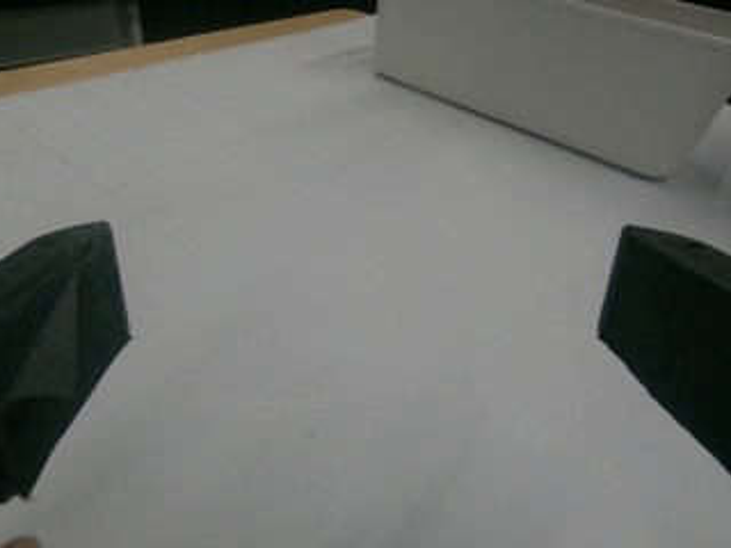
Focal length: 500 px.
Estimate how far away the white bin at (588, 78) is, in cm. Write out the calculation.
True size ≈ 31.6 cm
Opposite edges: (377, 27), (725, 103)
Size in the image = sqrt((725 - 377)^2 + (103 - 27)^2) = 356 px
Depth = focal length * true size / size in the image = 500 * 31.6 / 356 = 44.4 cm
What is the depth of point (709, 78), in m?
0.38
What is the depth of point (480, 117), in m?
0.51
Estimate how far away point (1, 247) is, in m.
0.29
